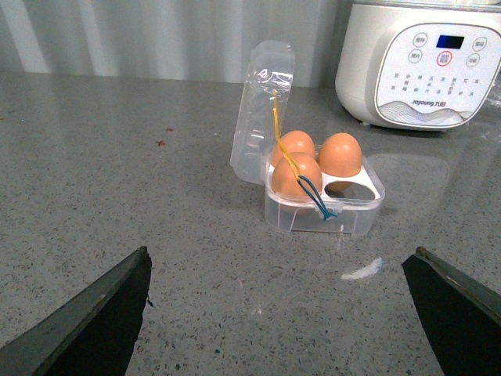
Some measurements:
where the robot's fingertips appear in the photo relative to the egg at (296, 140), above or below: below
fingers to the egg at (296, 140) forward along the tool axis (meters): 0.193
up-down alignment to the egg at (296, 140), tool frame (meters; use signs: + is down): 0.032
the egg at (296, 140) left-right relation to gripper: right
